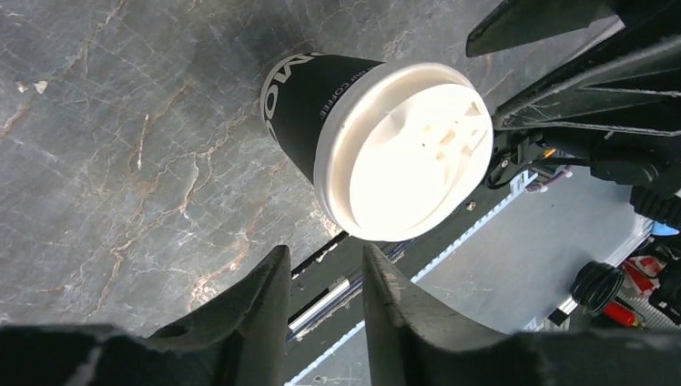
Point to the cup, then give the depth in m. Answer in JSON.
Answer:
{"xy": [320, 109], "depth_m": 0.176}

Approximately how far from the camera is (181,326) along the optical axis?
0.244 ft

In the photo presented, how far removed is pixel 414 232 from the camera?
194 millimetres

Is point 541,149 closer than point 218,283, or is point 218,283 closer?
point 218,283

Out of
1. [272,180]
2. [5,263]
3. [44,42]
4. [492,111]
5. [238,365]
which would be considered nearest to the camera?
[238,365]

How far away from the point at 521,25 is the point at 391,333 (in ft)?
0.59

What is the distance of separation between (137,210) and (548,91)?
0.23 m

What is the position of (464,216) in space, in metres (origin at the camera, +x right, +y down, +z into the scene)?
(0.134, 0.025, 0.430)

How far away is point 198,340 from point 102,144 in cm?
19.2

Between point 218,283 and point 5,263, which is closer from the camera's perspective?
point 5,263

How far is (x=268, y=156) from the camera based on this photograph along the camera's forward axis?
10.66 inches

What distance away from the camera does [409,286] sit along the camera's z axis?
100mm

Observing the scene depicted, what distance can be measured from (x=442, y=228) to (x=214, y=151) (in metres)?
0.26

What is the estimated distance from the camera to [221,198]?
0.872ft

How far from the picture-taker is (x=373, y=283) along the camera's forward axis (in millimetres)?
105

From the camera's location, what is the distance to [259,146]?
0.26 metres

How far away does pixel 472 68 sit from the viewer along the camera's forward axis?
0.34 metres

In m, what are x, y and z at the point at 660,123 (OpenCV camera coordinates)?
(0.144, -0.031, 0.180)
